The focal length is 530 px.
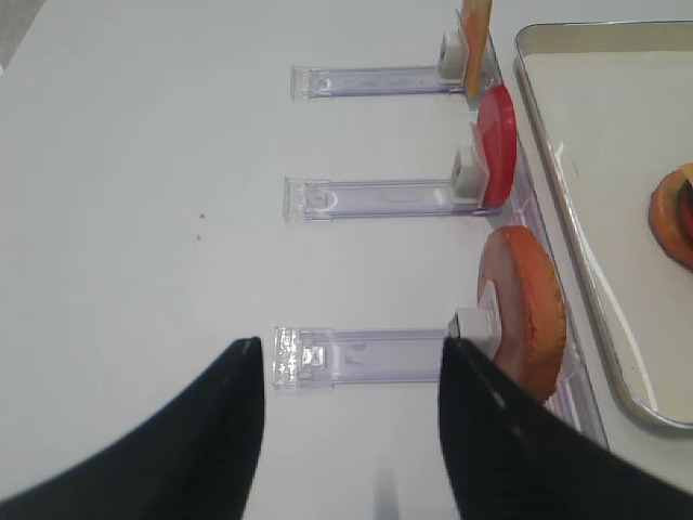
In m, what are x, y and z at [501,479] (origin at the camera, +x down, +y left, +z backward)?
(0.036, -0.023, -0.078)

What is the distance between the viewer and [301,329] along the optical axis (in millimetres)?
345

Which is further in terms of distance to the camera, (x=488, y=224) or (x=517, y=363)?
(x=488, y=224)

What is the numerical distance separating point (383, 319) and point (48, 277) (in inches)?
9.34

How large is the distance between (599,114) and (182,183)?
352 mm

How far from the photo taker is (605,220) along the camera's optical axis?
39.0 centimetres

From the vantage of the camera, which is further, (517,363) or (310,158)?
(310,158)

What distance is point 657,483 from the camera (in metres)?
0.07

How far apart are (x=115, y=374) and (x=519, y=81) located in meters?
0.40

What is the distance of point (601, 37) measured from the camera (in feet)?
1.63

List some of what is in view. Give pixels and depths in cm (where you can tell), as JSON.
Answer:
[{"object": "red tomato slice", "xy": [496, 160], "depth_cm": 35.1}, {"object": "clear rack", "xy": [363, 354]}]

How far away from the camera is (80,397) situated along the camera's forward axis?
0.33 meters

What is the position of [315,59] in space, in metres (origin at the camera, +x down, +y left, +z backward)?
(-0.170, 0.031, -0.511)

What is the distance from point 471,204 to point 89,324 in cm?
28.0

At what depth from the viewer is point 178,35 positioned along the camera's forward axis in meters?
0.54

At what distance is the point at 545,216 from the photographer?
392 millimetres

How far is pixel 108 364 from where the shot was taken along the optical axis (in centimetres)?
33.8

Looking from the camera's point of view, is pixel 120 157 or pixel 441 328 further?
pixel 120 157
